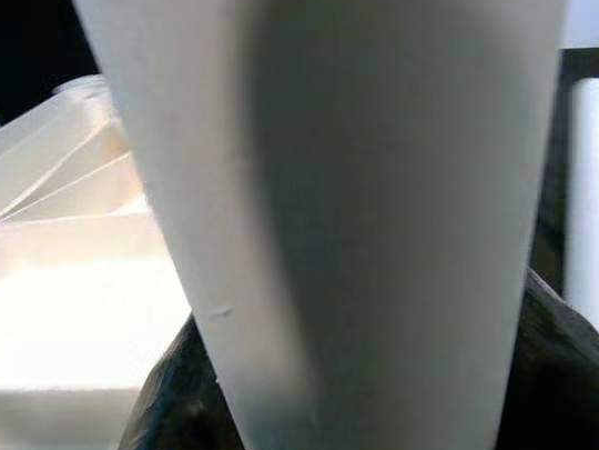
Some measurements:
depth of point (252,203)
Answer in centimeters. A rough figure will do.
about 5 centimeters
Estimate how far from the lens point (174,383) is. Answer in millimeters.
about 61 millimeters
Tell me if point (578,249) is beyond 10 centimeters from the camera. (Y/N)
Y
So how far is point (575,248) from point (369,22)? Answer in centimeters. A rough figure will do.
about 25 centimeters
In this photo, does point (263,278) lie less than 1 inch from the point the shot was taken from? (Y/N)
N
